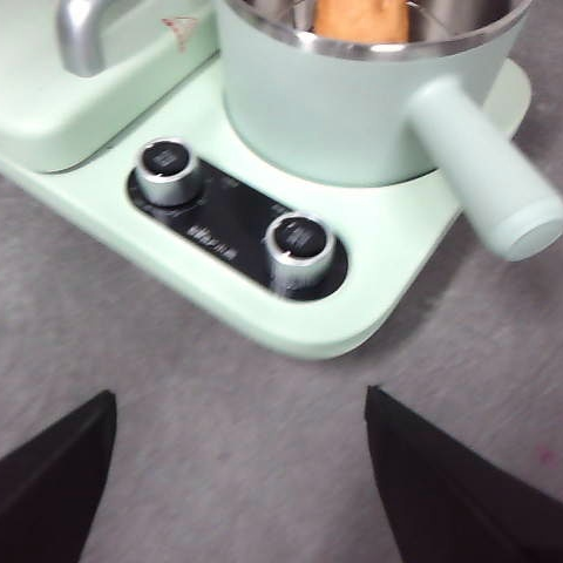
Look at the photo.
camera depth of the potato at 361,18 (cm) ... 31.1
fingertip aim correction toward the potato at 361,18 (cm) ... right by 7.1, then up by 10.2
